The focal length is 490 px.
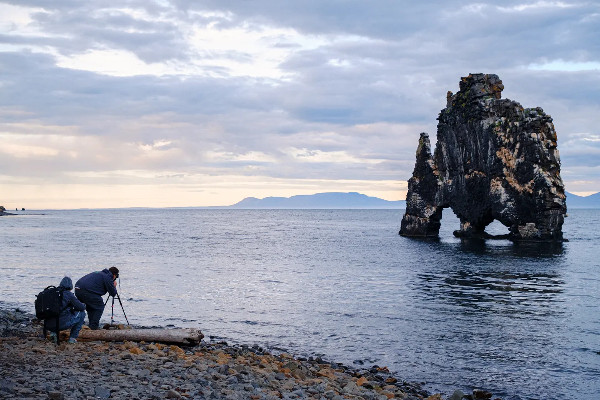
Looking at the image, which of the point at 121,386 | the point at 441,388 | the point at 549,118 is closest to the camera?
the point at 121,386

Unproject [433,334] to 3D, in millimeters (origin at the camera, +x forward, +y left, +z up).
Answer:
(20281, -5516, -5560)

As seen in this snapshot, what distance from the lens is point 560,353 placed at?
17.6 metres

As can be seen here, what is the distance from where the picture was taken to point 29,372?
11133 millimetres

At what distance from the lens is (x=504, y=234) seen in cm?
7450

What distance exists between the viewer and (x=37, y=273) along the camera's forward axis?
120ft

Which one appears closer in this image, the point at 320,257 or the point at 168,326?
the point at 168,326

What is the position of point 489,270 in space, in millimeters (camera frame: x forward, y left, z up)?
(42031, -16202, -6018)

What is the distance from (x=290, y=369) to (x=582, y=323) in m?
15.0

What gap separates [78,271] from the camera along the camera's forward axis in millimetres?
38156

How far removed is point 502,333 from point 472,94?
187 ft

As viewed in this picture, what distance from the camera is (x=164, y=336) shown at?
55.2ft

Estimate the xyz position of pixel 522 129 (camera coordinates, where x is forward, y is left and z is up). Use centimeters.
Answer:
(6438, -2914, 927)

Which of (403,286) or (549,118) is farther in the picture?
(549,118)

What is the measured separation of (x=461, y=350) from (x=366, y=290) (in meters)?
13.2

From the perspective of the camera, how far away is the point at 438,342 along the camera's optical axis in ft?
62.4

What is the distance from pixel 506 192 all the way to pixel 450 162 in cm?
1378

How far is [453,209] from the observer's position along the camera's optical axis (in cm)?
7950

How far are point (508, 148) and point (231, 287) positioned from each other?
4965cm

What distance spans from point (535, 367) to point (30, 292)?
88.2 feet

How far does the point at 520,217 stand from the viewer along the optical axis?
6656 cm

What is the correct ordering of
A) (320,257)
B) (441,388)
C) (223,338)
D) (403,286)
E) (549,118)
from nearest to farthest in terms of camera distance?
1. (441,388)
2. (223,338)
3. (403,286)
4. (320,257)
5. (549,118)

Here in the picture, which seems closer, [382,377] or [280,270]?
[382,377]
